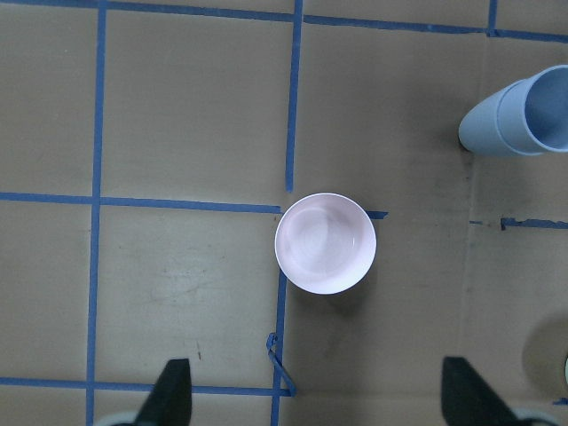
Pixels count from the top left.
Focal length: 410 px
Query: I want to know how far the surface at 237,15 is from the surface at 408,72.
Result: 8.8 inches
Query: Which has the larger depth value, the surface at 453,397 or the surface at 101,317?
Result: The surface at 101,317
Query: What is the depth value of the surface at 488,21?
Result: 20.3 inches
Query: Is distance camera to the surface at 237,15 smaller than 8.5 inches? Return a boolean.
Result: False
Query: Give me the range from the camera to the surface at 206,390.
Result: 21.0 inches
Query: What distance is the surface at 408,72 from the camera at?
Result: 20.3 inches
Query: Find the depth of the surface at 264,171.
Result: 20.4 inches
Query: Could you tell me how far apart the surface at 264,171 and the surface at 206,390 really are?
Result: 11.6 inches
